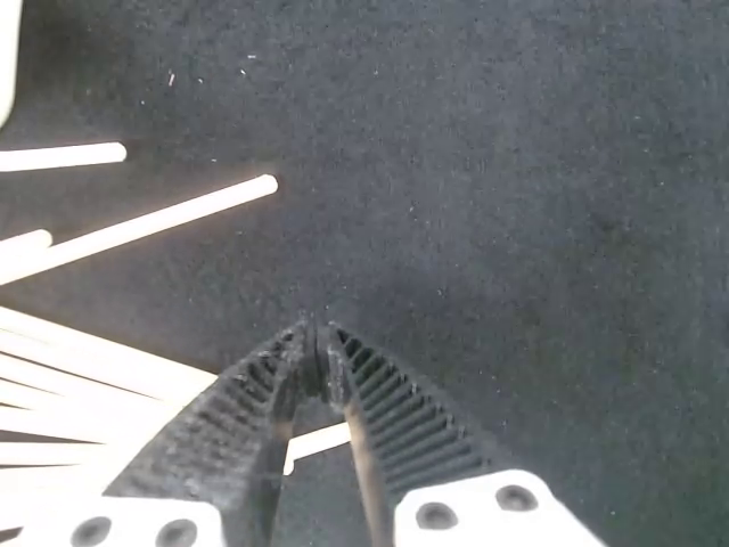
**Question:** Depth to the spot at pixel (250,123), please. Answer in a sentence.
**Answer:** The camera is 0.161m from the spot at pixel (250,123).

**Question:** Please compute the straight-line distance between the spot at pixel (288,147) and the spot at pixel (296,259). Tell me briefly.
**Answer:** Just about 0.035m.

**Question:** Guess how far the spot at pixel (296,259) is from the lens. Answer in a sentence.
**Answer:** It's roughly 0.158m from the lens.

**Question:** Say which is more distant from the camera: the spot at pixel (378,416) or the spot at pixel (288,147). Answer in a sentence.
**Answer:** The spot at pixel (288,147) is the farther one.

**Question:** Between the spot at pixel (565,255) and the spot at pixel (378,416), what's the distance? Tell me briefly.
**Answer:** Approximately 0.092m.

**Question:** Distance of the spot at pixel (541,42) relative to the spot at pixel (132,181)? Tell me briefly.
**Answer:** Just about 0.136m.

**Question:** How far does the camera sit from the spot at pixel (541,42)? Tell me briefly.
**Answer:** About 0.168m from the camera.

